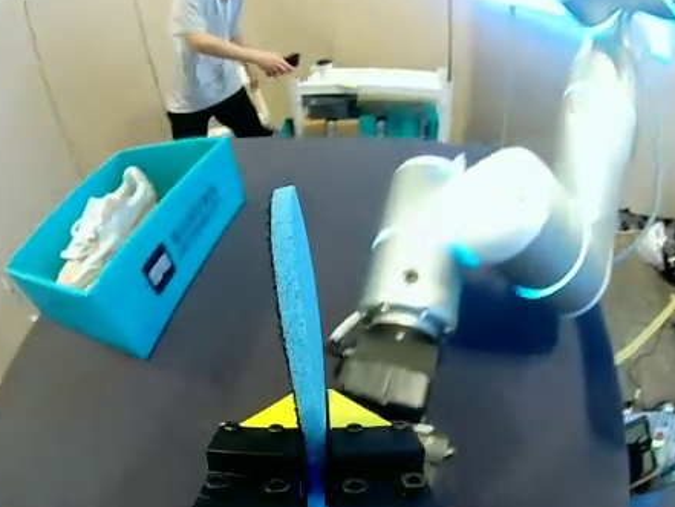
**Estimate the distance that separates the spot at pixel (63, 291) and the spot at pixel (553, 224). (Unit: cm) Just the number.**
50.1

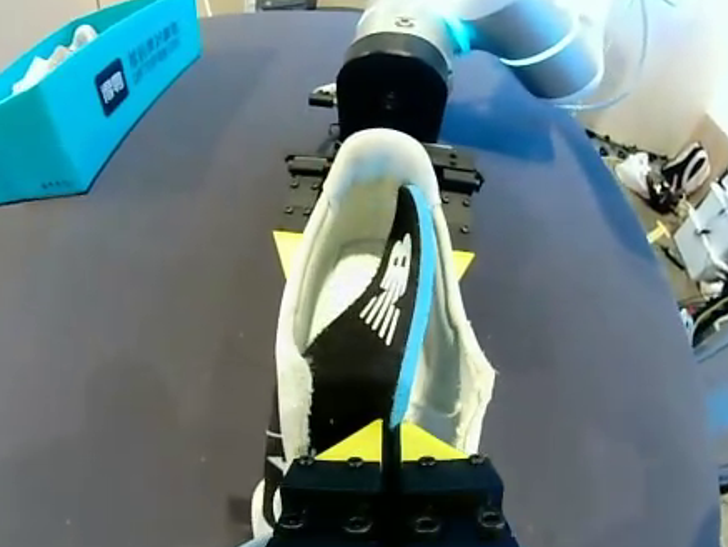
**Estimate the distance that separates the spot at pixel (392, 119) and the spot at pixel (170, 326). (Unit: cm) Just the number.**
20.1

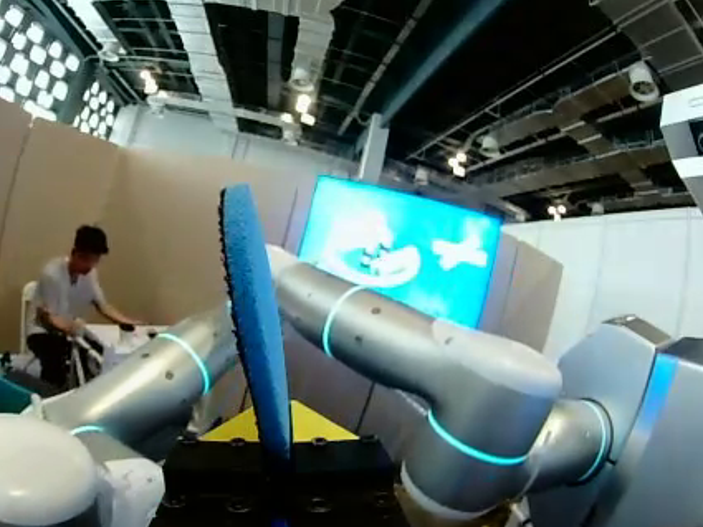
**Estimate the distance that separates the spot at pixel (442, 124) and the spot at pixel (207, 185). (Unit: cm) Just the number.**
490.6

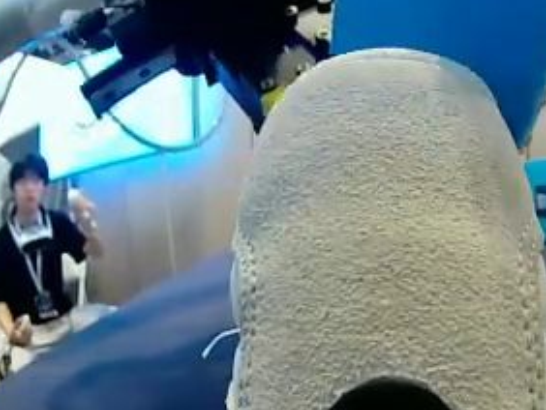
**Estimate the distance that separates the spot at pixel (399, 142) and the spot at pixel (537, 173). (Unit: cm) Just the number.**
63.7

